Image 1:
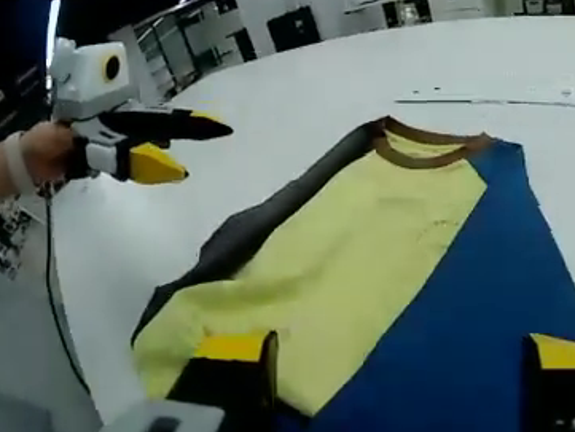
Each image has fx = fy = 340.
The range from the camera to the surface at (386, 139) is 37.6 centimetres.
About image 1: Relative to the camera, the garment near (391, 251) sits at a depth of 24.5 centimetres.
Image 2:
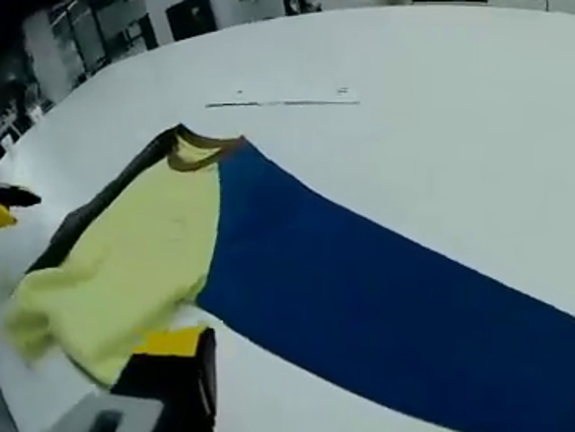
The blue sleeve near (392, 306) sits 20.9 centimetres from the camera.
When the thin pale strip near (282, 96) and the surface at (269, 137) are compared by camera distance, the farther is the thin pale strip near (282, 96).
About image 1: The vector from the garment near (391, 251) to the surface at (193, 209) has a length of 31.2 centimetres.
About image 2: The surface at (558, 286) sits 16.8 centimetres from the camera.
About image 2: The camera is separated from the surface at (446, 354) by 17.3 centimetres.
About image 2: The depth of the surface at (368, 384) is 18.0 centimetres.
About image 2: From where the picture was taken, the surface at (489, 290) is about 18.8 centimetres away.
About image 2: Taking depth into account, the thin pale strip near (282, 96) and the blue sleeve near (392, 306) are 38.7 centimetres apart.
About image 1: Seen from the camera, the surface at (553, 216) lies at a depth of 19.4 centimetres.
